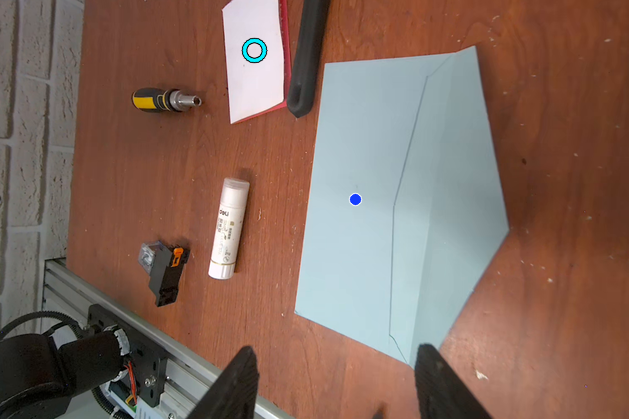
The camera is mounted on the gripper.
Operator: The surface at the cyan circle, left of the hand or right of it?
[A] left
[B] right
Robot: [A] left
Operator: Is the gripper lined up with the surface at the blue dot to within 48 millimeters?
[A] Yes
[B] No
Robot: [A] Yes
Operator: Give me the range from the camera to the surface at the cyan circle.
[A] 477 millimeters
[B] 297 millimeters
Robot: [B] 297 millimeters
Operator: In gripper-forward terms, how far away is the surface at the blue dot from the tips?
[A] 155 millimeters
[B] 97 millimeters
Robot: [A] 155 millimeters
